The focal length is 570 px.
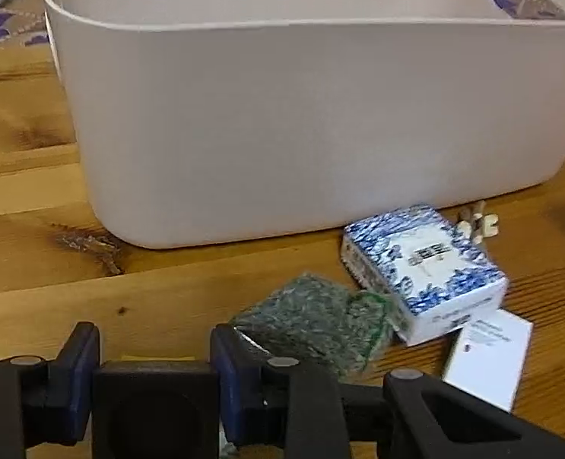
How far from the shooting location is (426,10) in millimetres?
410

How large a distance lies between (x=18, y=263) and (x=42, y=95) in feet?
0.46

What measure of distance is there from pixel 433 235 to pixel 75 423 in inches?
7.28

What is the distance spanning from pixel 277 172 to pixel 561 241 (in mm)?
183

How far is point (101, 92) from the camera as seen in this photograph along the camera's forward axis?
179 mm

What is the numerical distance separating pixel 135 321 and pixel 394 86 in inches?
5.48

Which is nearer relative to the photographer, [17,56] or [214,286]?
[214,286]

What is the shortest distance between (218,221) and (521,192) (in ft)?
0.63

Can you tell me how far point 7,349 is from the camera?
0.21 m

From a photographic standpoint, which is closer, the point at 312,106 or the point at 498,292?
the point at 312,106

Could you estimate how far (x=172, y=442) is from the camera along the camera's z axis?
122 millimetres

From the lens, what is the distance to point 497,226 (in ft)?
0.98

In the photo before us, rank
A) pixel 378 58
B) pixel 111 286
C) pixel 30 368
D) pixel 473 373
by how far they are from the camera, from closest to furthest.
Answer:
pixel 30 368
pixel 378 58
pixel 473 373
pixel 111 286

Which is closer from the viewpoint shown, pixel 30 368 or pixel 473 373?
pixel 30 368

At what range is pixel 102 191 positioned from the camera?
0.22 metres

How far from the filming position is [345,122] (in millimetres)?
213

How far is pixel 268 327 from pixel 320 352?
0.02m

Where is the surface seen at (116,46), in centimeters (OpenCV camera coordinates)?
(-5.0, -5.6, 16.3)

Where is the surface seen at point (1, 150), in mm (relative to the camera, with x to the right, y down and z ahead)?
(-156, -44, 289)

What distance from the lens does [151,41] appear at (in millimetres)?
162

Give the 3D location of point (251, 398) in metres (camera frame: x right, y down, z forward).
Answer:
(-0.005, 0.032, 0.104)

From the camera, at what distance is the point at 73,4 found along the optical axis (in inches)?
12.06

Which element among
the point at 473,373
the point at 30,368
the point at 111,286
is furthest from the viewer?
the point at 111,286
